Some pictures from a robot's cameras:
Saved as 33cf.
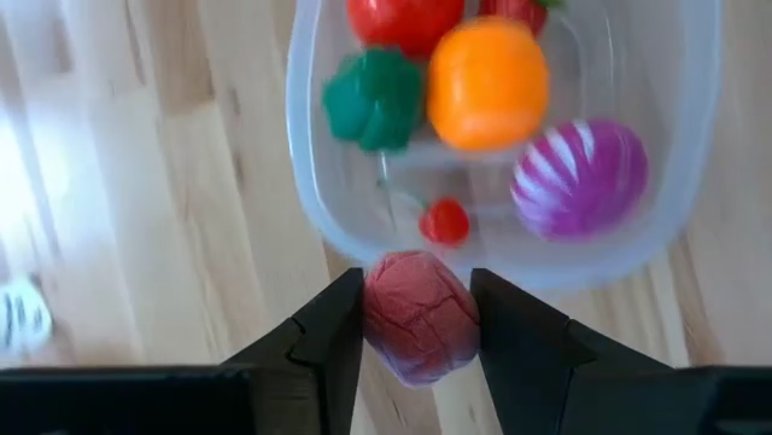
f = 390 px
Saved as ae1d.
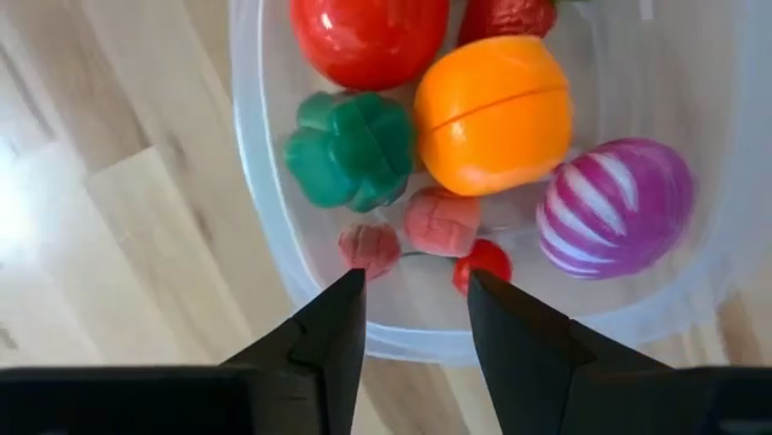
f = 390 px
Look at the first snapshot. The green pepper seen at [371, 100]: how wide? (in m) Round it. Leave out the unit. 0.04
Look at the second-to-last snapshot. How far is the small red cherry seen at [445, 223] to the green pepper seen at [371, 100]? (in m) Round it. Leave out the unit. 0.07
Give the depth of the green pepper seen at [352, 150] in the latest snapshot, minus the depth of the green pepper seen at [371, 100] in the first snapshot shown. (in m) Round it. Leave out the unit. -0.04
